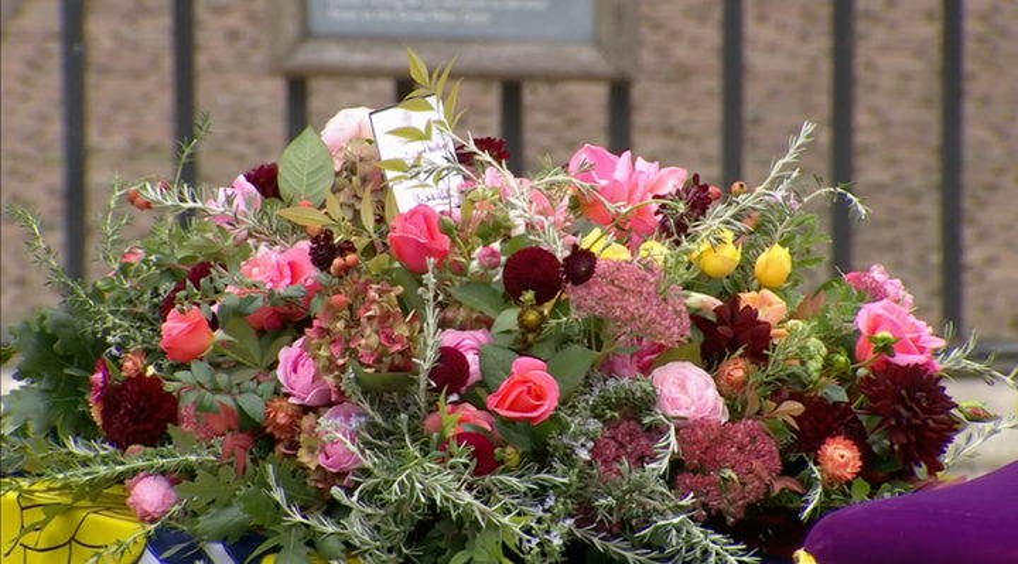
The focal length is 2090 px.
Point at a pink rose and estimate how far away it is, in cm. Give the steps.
Location: (624, 187)
Endpoints: (569, 168), (675, 191)
Span in pixels = √((675 − 569)² + (191 − 168)²) = 108 px
Actual span ≈ 11.5 cm
Distance = focal length × actual span ÷ span in pixels = 2090 × 11.5 ÷ 108 = 222.5 cm
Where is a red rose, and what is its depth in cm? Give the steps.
Location: (417, 239)
Endpoints: (414, 208), (423, 273)
Span in pixels = √((423 − 414)² + (273 − 208)²) = 66 px
Actual span ≈ 6.4 cm
Distance = focal length × actual span ÷ span in pixels = 2090 × 6.4 ÷ 66 = 202.7 cm
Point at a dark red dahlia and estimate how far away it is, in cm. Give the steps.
Location: (911, 413)
Endpoints: (882, 368), (943, 468)
Span in pixels = √((943 − 882)² + (468 − 368)²) = 117 px
Actual span ≈ 11.7 cm
Distance = focal length × actual span ÷ span in pixels = 2090 × 11.7 ÷ 117 = 209.0 cm
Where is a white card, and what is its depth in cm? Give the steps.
Location: (412, 151)
Endpoints: (393, 106), (443, 211)
Span in pixels = √((443 − 393)² + (211 − 106)²) = 116 px
Actual span ≈ 12.3 cm
Distance = focal length × actual span ÷ span in pixels = 2090 × 12.3 ÷ 116 = 221.6 cm
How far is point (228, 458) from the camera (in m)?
2.055
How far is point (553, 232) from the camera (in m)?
2.072
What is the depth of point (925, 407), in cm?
208.5
